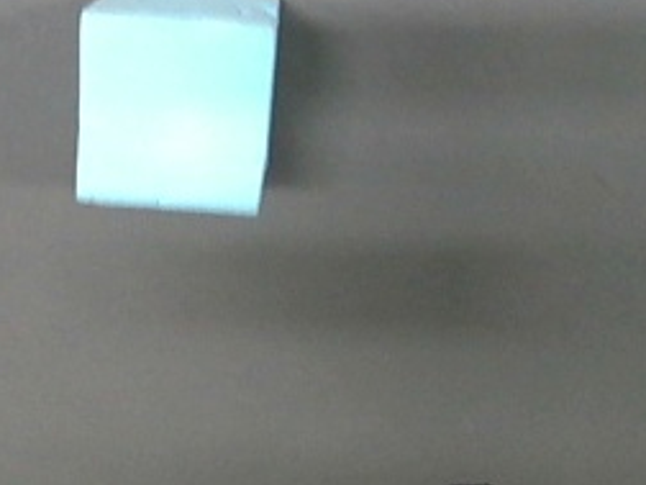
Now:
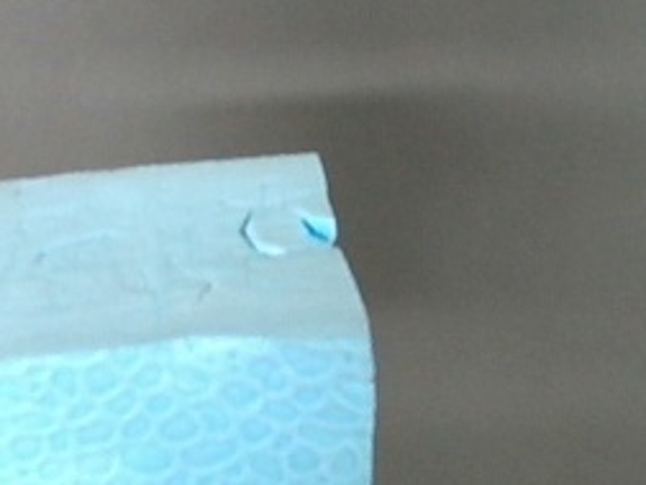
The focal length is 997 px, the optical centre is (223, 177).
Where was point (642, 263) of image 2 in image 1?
out of view
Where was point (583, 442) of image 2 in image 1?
[608, 448]
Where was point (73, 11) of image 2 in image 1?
hidden
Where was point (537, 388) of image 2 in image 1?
[564, 393]
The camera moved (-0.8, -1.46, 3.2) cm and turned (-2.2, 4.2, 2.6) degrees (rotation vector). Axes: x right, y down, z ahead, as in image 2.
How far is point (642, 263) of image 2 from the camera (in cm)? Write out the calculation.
Match in image 1: out of view, so can't triangulate
Estimated depth ≈ 34.4 cm
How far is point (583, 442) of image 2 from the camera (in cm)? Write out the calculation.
Match in image 1: (608, 448)
Lens distortion: small
Corrected for the turn = (608, 448) rotated by (2.2, -4.2, -2.6) degrees = (534, 386)
Disparity in y = 386 - 442 = -56 px
Pixels from centre = 386 - 177 = 209 px
Depth = (focal length × move down - pixels from centre × move ahead) / disparity = (997 × (-1.46) - 209 × 3.2) / (-56) = (-1455.62 - 668.8) / (-56) = -2124.42 / (-56) = 37.9 cm
